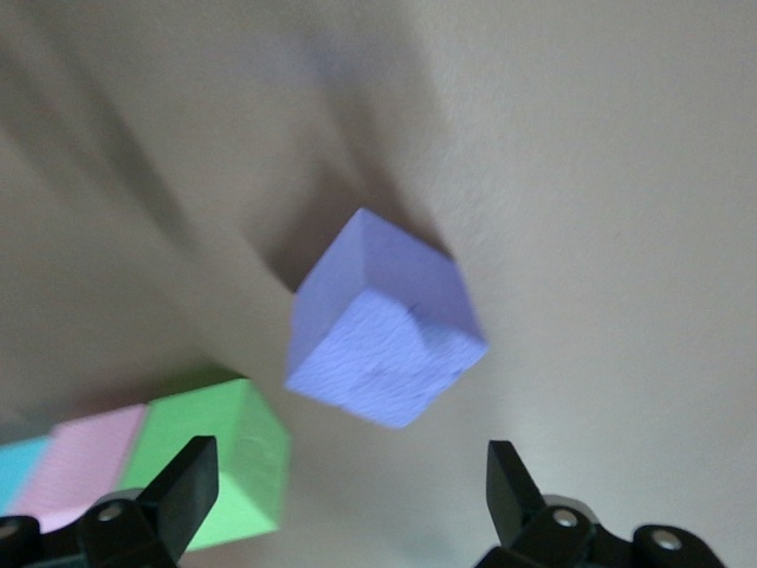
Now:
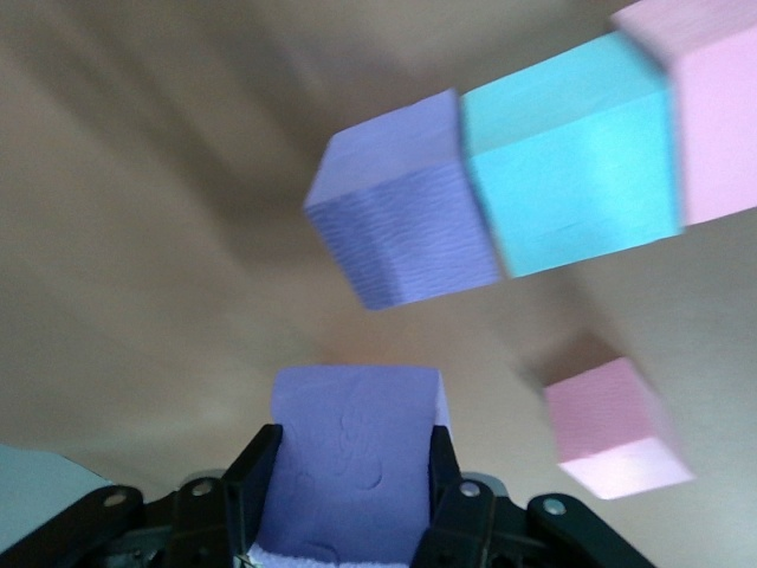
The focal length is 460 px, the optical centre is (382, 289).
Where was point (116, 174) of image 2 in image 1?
out of view
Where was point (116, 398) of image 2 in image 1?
out of view
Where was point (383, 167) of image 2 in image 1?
out of view
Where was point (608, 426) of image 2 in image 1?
out of view
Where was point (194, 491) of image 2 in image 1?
on the gripper
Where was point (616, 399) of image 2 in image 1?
out of view
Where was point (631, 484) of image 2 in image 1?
out of view
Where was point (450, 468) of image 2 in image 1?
on the gripper
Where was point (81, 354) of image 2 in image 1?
out of view
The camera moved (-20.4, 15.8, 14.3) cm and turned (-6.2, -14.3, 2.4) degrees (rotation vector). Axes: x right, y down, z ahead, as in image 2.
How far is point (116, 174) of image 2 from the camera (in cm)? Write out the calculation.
Same point in image 1: out of view, so can't triangulate
Estimated depth ≈ 23.9 cm
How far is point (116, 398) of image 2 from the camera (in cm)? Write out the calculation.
Same point in image 1: out of view, so can't triangulate
Estimated depth ≈ 39.1 cm
